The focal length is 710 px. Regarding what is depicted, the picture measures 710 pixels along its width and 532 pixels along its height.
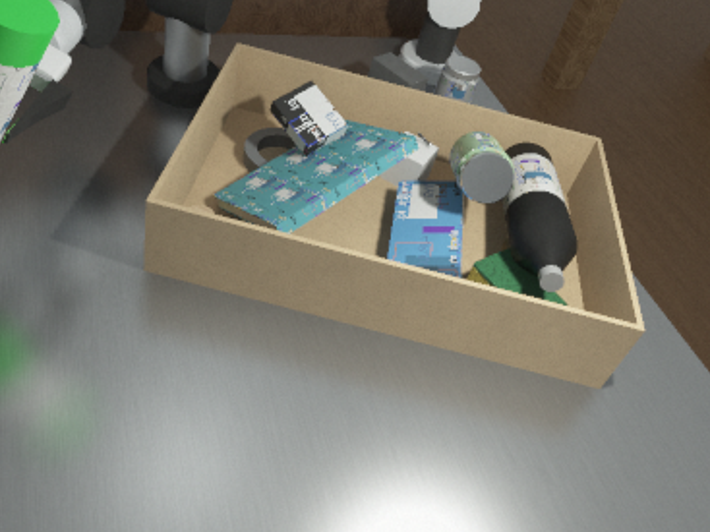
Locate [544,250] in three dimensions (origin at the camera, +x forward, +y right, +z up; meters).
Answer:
(0.916, 0.243, 0.021)

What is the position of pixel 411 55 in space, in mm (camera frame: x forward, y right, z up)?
(1358, 111, 414)

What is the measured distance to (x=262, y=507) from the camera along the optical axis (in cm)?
72.8

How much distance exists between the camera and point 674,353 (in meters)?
1.004

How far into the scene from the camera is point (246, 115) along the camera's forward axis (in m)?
1.162

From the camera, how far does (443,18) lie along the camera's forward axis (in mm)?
1268

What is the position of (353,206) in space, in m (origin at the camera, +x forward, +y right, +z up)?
(1.063, -0.003, 0.091)

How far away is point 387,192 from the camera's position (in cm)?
110.3

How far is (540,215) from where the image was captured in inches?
37.18

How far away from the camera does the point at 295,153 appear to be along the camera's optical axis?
1027 millimetres

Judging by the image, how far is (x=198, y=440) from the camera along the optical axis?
29.92 inches

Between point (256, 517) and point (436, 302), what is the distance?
31.4cm

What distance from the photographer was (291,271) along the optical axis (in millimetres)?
859
